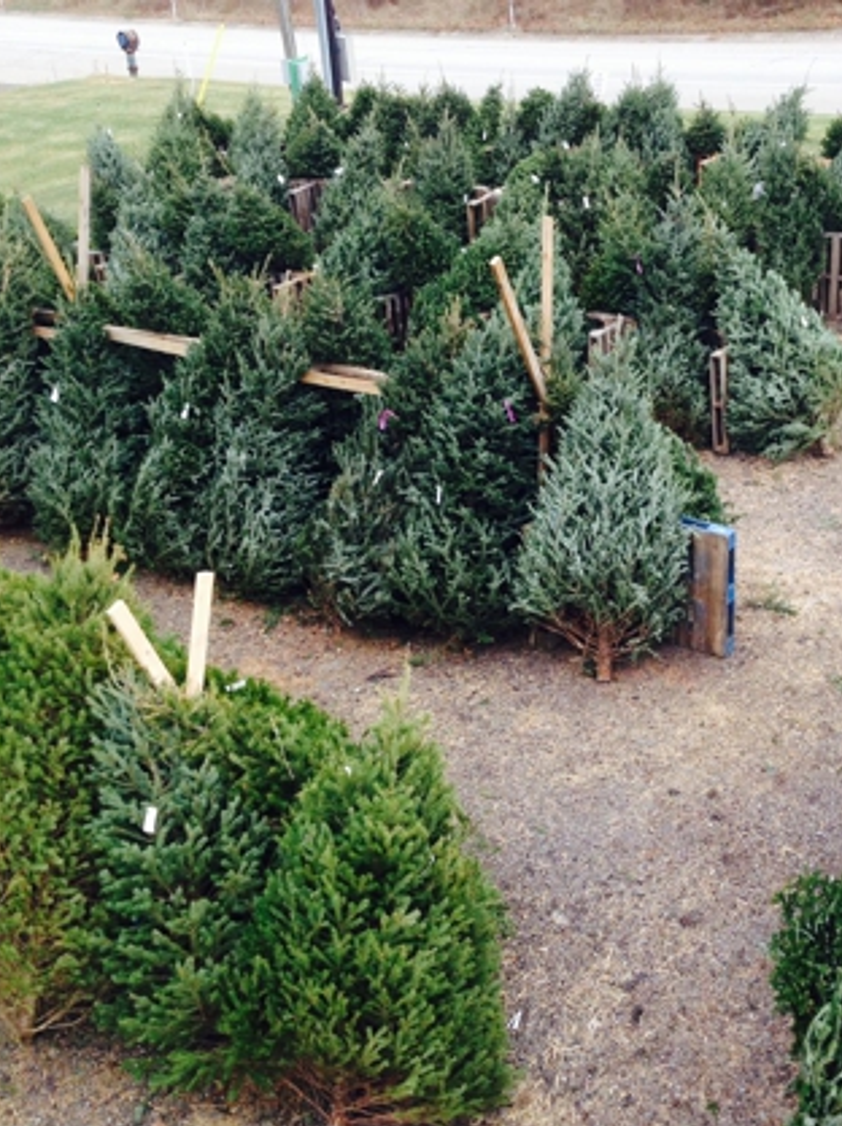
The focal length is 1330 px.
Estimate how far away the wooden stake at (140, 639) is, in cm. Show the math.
Edge pixels: (111, 603), (168, 689)
Real size ≈ 40.6 cm
Size in the image = √((168 − 111)² + (689 − 603)²) = 103 px
Distance = focal length × real size ÷ size in the image = 1330 × 40.6 ÷ 103 = 524.3 cm
